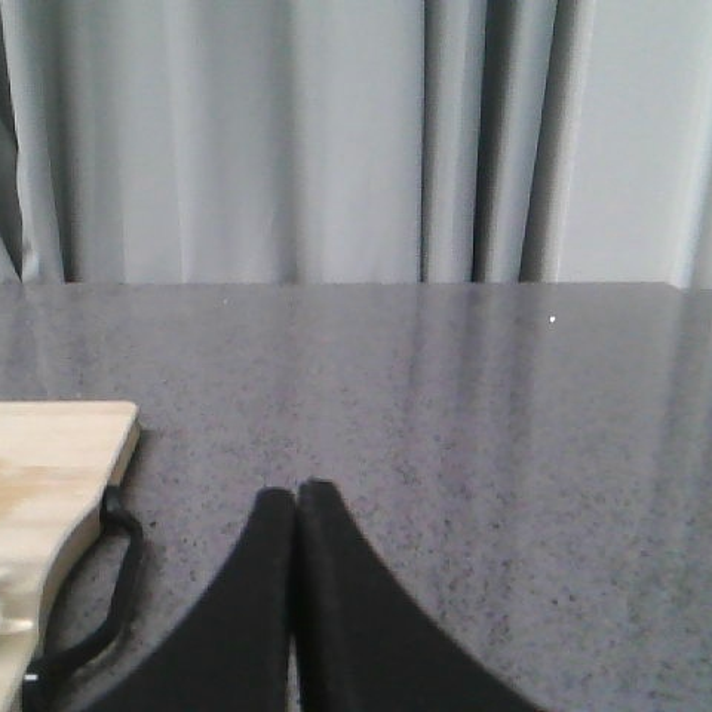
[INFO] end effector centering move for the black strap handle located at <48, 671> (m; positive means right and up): -0.075, -0.096
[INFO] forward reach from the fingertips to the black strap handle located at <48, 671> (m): 0.071
